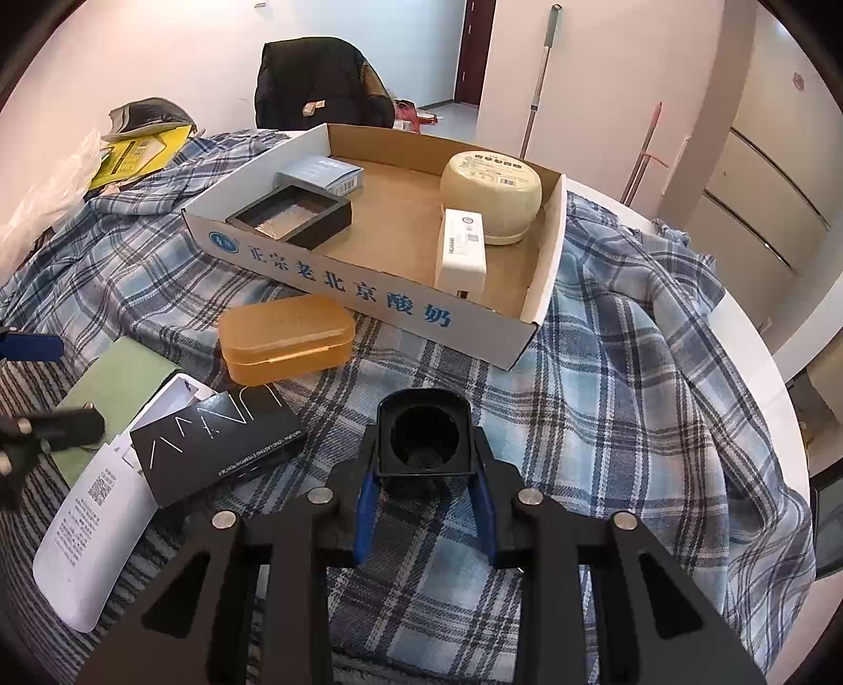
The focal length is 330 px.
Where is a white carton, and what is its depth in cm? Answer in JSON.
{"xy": [461, 250], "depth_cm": 14.5}
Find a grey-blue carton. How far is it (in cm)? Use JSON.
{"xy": [321, 173], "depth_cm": 23.1}
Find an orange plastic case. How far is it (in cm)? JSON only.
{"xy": [285, 338], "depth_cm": 12.6}
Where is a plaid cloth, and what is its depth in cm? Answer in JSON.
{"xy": [606, 394], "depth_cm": 15.7}
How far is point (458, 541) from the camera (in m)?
0.11
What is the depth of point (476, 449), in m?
0.10
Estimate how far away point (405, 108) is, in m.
2.09
